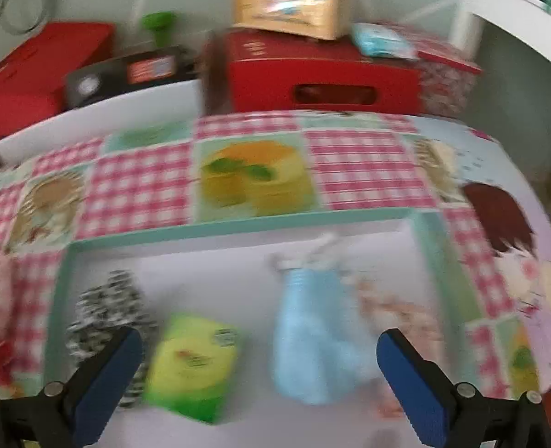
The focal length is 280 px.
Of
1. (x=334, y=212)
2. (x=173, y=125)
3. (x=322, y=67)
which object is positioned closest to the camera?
(x=334, y=212)

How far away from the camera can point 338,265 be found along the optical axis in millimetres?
214

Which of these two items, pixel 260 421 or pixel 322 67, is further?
pixel 322 67

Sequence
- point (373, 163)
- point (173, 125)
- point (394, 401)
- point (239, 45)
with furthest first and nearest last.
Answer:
point (239, 45)
point (173, 125)
point (373, 163)
point (394, 401)

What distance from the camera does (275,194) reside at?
259 millimetres

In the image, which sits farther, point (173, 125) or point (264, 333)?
point (173, 125)

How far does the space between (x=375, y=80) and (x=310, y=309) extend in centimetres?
41.0

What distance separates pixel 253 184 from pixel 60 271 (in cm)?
18.9

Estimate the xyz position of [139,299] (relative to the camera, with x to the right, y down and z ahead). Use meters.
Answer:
(-0.083, 0.045, 0.154)

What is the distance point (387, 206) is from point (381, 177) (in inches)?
1.54

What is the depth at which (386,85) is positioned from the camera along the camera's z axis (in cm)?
41.3

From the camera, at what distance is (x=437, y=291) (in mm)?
187

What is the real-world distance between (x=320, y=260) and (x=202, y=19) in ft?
1.952

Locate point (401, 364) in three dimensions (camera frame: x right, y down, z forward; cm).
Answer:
(4.4, 4.7, 8.2)

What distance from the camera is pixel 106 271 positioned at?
7.97 inches

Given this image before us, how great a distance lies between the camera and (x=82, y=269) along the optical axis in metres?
0.200

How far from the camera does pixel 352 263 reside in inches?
8.46

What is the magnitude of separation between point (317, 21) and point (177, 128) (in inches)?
12.34

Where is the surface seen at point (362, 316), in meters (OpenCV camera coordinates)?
(0.057, 0.058, 0.167)

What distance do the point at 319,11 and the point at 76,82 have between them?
39.7 centimetres

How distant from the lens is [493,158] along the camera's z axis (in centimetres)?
31.6

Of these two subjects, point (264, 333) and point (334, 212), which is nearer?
point (264, 333)

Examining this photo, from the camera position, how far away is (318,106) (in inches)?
16.43
